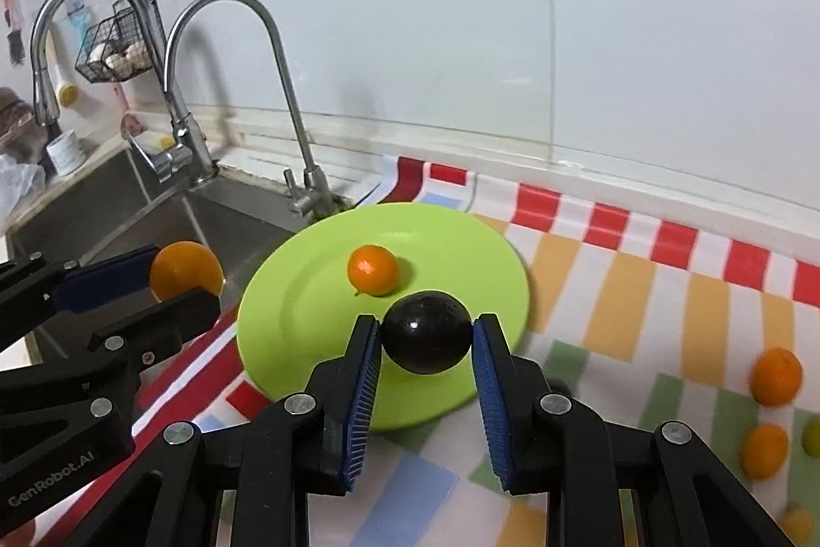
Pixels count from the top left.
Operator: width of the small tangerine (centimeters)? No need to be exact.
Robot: 4 centimetres.
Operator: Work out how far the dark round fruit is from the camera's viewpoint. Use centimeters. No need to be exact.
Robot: 12 centimetres.
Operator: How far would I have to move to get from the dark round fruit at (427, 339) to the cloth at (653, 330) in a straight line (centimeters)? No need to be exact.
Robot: 22 centimetres.
